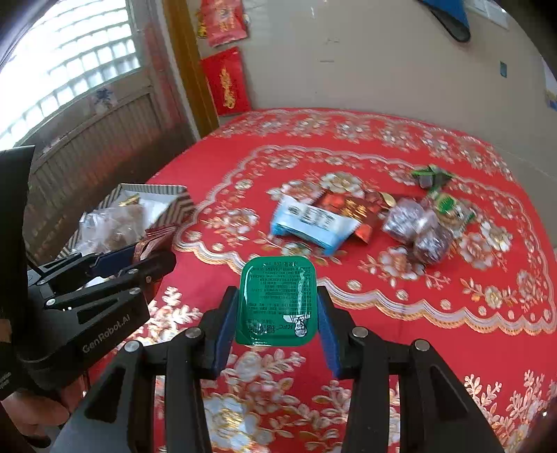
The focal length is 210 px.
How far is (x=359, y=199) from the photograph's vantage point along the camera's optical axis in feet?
0.746

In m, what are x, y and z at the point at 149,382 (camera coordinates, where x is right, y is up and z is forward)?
(-0.048, -0.056, 0.056)

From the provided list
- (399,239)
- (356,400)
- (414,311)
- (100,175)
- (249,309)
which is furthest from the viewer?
(100,175)

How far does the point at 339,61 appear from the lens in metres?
0.441

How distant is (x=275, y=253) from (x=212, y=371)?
16.5cm

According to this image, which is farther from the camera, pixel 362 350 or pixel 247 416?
pixel 247 416

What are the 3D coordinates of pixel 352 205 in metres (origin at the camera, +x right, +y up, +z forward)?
(0.083, 0.033, 0.224)

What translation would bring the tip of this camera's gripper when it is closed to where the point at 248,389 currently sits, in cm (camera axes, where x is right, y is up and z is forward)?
(-2.3, -8.3, 0.6)

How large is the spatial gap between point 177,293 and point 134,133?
59.4 centimetres

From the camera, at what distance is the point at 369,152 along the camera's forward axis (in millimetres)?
340

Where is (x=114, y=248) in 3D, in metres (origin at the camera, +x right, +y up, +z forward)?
(-0.205, -0.017, 0.215)

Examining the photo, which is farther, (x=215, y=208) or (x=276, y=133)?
(x=276, y=133)

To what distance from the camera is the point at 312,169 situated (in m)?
0.324

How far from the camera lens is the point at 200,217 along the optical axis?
28.4cm

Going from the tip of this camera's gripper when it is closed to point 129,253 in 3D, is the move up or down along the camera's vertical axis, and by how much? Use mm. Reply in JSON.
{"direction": "up", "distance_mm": 21}

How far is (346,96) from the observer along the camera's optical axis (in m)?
0.515

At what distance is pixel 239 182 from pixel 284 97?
0.457 meters

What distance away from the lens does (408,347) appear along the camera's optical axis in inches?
2.59

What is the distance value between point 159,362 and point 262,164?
34.2 cm

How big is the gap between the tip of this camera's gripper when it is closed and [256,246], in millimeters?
110

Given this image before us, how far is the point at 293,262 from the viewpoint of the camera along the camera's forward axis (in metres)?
0.124

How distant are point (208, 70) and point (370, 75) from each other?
0.565 meters

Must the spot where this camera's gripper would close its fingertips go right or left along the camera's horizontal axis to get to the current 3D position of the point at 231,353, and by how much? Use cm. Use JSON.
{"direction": "left", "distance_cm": 3.9}

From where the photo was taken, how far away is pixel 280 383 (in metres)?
0.136

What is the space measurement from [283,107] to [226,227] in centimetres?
55.0

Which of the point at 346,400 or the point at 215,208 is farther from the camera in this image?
the point at 215,208

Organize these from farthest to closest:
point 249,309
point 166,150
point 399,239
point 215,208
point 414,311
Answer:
1. point 166,150
2. point 215,208
3. point 399,239
4. point 414,311
5. point 249,309
